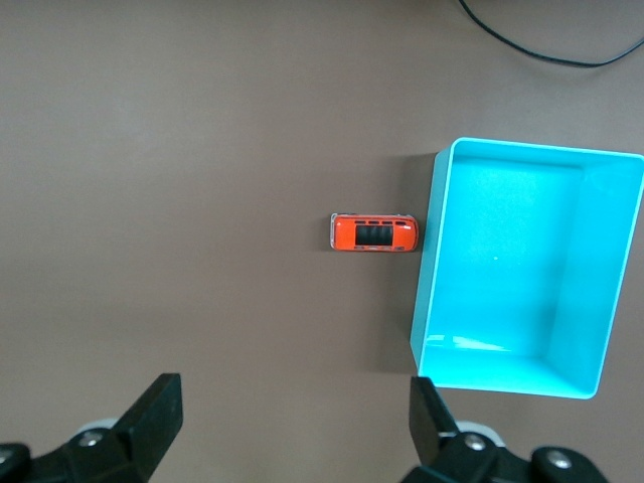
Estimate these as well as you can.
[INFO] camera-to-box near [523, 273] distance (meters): 0.588
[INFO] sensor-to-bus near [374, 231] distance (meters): 0.519
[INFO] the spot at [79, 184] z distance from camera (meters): 0.560
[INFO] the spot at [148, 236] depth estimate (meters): 0.573
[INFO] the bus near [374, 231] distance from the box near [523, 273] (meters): 0.253
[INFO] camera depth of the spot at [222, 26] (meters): 0.525
